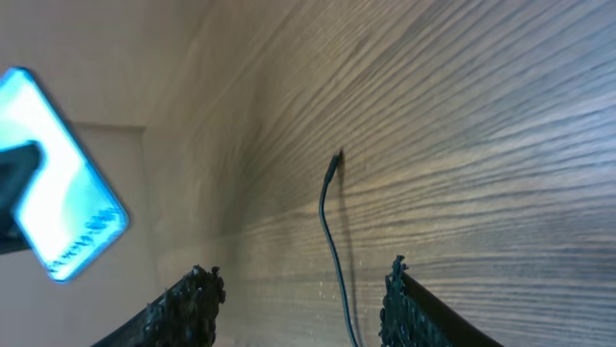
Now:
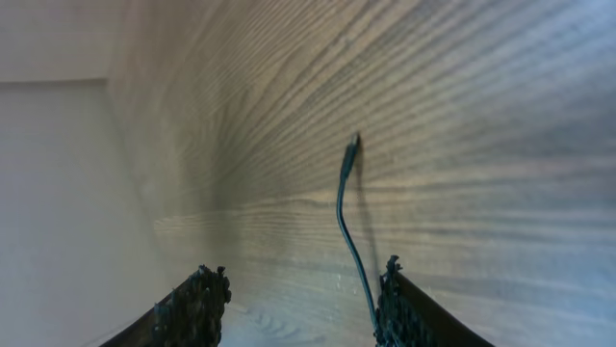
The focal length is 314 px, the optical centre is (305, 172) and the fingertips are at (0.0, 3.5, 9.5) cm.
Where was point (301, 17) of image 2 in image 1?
[306, 67]
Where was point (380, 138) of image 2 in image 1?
[357, 150]
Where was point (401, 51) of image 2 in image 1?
[372, 84]
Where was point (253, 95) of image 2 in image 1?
[266, 128]
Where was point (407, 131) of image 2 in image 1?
[375, 142]
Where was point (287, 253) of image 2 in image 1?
[279, 268]
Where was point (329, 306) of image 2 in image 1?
[311, 318]
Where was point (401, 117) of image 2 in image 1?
[372, 132]
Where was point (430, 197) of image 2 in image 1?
[392, 194]
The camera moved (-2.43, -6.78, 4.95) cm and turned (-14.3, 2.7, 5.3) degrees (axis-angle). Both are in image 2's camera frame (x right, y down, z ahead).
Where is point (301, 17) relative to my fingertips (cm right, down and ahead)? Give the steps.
Same point in image 1: (306, 67)
Lens distortion: small
With the camera's turn undone = (306, 67) rotated by (14.3, -2.7, -5.3) degrees = (275, -29)
Shift in y = -29 − 17 = -46 px
Pixels from centre = -29 − 172 = -201 px
Depth = (focal length × move down − pixels from centre × move ahead) / shift = (314 × (-6.78) − (-201) × 4.95) / (-46) = (-2128.92 − (-994.95)) / (-46) = -1133.97 / (-46) = 24.7 cm
Right of the camera = (x − centre x) × depth / focal length = (301 − 305) × 24.7 / 314 = -0.3 cm
Down from the camera = (y − centre y) × depth / focal length = (17 − 172) × 24.7 / 314 = -12.2 cm
Offset = (right, down, depth) − fingertips = (-0.3, -12.2, 24.7) − (0.0, 3.5, 9.5) = (-0.3, -15.7, 15.2) cm
Is that point where the fingertips would close? no
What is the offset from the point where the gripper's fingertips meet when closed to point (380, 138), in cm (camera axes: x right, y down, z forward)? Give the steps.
Same point in image 1: (357, 150)
Lens distortion: small
With the camera's turn undone = (357, 150) rotated by (14.3, -2.7, -5.3) degrees = (338, 64)
Shift in y = 64 − 138 = -74 px
Pixels from centre = 64 − 172 = -108 px
Depth = (focal length × move down − pixels from centre × move ahead) / shift = (314 × (-6.78) − (-108) × 4.95) / (-74) = (-2128.92 − (-534.6)) / (-74) = -1594.32 / (-74) = 21.5 cm
Right of the camera = (x − centre x) × depth / focal length = (380 − 305) × 21.5 / 314 = 5.1 cm
Down from the camera = (y − centre y) × depth / focal length = (138 − 172) × 21.5 / 314 = -2.3 cm
Offset = (right, down, depth) − fingertips = (5.1, -2.3, 21.5) − (0.0, 3.5, 9.5) = (5.1, -5.8, 12.0) cm
Is that point where the fingertips would close? no
